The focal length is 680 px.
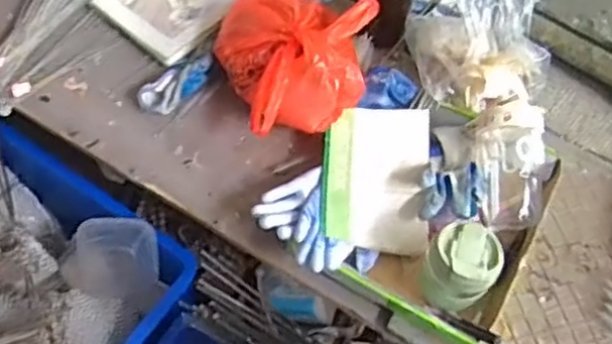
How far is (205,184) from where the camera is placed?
2.969 feet

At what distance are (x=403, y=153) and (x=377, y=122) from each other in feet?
0.185

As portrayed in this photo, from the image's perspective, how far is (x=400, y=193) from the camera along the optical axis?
858mm

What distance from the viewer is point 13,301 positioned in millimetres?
991

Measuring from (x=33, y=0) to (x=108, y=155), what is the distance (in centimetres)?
26.4

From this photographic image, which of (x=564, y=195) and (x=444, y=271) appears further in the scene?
(x=564, y=195)

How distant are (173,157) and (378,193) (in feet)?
0.925

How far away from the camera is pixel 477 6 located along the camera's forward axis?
2.810 ft

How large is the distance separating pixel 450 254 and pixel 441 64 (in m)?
0.320

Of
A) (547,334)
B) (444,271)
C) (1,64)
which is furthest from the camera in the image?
(1,64)

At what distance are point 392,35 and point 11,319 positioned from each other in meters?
0.676

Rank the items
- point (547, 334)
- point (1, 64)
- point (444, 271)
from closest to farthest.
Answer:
point (444, 271) → point (547, 334) → point (1, 64)

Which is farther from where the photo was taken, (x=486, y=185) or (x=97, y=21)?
(x=97, y=21)

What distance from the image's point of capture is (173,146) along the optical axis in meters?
0.926

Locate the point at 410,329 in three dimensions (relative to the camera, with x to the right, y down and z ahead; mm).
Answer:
(126, 189, 816)

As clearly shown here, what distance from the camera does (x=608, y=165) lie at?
0.965 metres

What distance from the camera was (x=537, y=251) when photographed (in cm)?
89.3

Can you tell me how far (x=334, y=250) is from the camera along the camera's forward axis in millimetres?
805

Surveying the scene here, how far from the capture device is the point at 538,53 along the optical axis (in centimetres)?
88.8

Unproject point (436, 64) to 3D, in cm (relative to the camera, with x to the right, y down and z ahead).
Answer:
(18.3, -15.2, 94.9)

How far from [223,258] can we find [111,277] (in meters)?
0.203

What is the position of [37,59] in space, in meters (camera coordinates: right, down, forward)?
(-0.382, -0.161, 0.957)

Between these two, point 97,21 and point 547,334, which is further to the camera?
point 97,21
